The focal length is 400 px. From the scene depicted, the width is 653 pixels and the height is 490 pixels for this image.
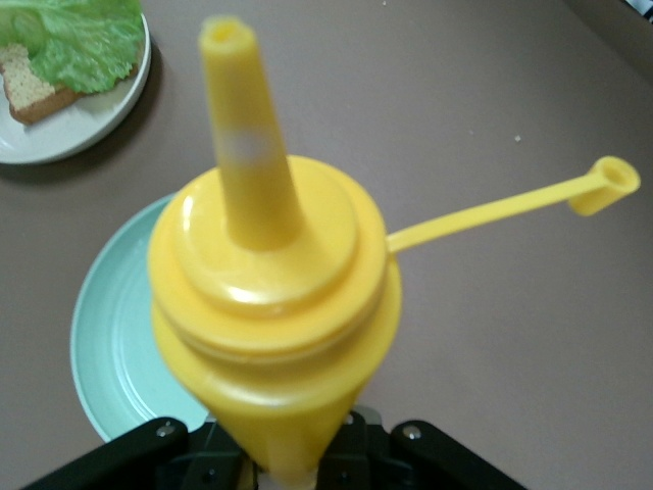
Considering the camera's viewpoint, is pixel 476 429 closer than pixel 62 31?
Yes

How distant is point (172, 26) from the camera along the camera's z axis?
382 millimetres

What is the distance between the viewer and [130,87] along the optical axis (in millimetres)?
351

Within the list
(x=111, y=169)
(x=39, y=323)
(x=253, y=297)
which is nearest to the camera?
(x=253, y=297)

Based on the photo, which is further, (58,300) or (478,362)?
(58,300)

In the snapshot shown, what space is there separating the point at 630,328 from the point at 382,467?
24.0 centimetres

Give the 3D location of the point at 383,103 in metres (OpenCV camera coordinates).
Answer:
(0.045, -0.120, 0.330)

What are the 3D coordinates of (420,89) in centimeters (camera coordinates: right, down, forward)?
(7.7, -13.2, 33.0)

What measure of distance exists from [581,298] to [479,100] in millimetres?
171

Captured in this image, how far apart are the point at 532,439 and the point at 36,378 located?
35.5 cm

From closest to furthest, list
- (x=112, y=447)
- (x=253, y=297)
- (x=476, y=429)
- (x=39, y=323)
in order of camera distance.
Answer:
(x=253, y=297), (x=112, y=447), (x=476, y=429), (x=39, y=323)

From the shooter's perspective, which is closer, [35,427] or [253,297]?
[253,297]

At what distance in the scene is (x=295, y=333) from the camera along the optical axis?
0.064 m

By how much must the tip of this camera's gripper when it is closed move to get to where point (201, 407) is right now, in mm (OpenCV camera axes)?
(-76, 51, 105)

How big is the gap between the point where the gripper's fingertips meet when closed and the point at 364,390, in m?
0.116

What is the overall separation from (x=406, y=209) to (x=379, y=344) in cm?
23.2

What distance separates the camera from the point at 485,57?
0.331 m

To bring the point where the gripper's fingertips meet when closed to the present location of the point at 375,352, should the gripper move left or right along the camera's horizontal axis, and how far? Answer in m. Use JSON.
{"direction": "right", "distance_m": 0.020}

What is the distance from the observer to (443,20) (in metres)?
0.347

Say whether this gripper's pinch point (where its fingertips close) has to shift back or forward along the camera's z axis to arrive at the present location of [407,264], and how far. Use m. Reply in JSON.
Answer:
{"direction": "forward", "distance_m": 0.125}

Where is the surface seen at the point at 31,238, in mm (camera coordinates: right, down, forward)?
(-254, -7, 333)

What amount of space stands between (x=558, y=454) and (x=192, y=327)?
0.270m

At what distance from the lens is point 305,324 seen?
0.065 metres

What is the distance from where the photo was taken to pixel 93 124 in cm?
35.0

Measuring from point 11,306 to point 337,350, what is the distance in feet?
1.175

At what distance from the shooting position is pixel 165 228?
74mm

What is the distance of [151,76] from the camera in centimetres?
36.7
